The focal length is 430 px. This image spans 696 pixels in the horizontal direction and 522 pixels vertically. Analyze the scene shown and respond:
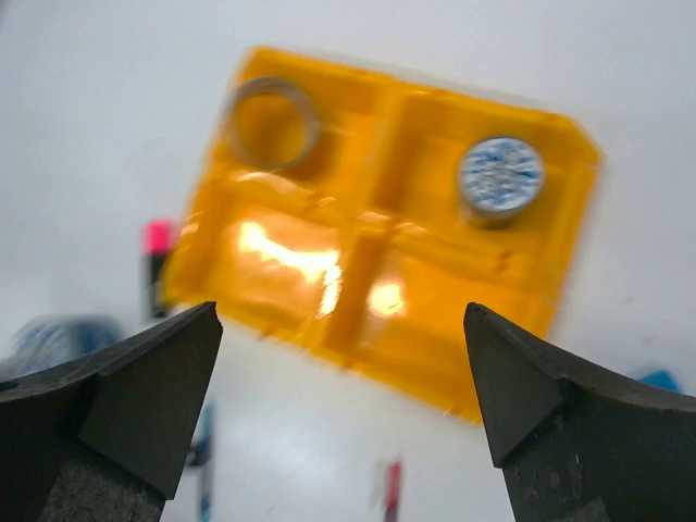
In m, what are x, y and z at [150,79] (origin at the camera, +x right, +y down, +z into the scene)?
(-0.245, -0.211, 0.501)

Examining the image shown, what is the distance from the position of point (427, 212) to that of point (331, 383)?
191 millimetres

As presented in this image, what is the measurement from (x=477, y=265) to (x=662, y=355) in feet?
0.62

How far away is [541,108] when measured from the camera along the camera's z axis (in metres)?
0.41

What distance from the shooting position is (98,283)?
0.48 meters

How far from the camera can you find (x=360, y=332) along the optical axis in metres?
0.41

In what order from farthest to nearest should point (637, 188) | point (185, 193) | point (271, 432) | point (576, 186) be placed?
point (185, 193), point (271, 432), point (637, 188), point (576, 186)

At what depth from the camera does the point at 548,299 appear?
1.133 feet

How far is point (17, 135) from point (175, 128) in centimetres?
22.5

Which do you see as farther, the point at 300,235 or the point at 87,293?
the point at 87,293

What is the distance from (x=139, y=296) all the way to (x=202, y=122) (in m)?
0.21

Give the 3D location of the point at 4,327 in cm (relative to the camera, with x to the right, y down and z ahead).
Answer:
(-41.8, 8.3, 50.0)

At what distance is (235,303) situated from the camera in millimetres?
418

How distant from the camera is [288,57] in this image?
1.246ft

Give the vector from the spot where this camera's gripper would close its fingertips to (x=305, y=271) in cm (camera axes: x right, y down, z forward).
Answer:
(-4.7, -0.6, 28.3)

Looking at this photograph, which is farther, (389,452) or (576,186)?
(389,452)

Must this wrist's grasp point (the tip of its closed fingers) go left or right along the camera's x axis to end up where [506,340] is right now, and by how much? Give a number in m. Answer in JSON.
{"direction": "right", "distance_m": 0.043}

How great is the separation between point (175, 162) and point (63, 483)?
0.46m

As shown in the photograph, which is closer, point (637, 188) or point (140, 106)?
point (637, 188)

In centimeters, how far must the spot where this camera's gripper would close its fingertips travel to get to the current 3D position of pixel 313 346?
20.3

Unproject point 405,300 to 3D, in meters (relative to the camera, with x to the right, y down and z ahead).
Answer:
(0.045, 0.041, 0.409)

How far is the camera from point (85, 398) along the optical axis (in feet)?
0.25

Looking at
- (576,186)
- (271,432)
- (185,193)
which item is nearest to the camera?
(576,186)

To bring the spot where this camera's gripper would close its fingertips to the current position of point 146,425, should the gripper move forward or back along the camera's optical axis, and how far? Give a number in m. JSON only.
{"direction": "back", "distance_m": 0.051}

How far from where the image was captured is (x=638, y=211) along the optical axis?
0.38 m

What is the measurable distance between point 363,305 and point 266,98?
23.8 centimetres

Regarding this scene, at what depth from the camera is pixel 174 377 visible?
0.11 metres
